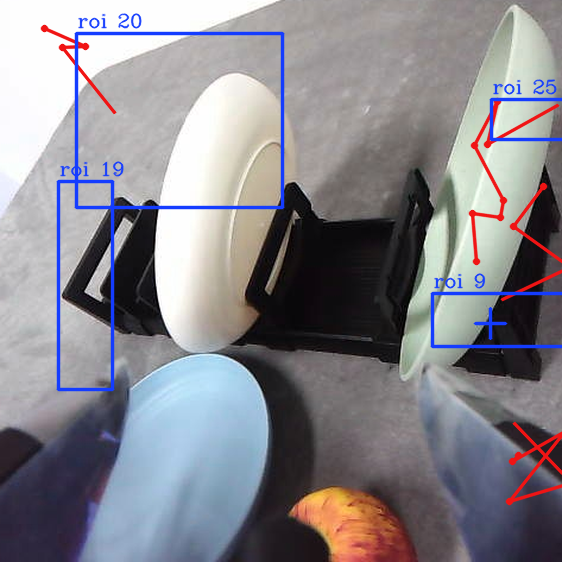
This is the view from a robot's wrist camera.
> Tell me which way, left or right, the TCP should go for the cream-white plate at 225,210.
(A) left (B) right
(A)
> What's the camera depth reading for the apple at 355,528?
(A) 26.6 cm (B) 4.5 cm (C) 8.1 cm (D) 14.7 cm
(A)
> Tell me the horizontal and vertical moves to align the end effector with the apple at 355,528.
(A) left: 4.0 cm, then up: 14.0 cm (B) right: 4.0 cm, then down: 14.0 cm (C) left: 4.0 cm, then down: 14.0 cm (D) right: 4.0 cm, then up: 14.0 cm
(B)
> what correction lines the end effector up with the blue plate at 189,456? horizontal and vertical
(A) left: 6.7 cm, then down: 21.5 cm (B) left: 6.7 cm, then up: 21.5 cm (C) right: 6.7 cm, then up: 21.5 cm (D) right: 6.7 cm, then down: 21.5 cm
(A)
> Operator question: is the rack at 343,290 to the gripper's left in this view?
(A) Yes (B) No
(B)
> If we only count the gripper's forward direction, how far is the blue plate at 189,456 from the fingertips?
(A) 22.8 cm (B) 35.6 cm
(A)
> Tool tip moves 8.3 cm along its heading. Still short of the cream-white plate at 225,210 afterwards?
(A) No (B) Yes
(B)
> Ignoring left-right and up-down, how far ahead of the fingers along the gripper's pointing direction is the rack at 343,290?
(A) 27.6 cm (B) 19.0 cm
(A)
